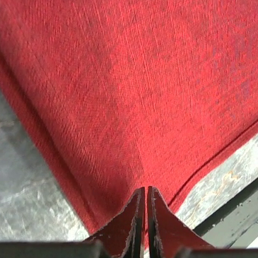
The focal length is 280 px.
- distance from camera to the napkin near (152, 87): 6 in.
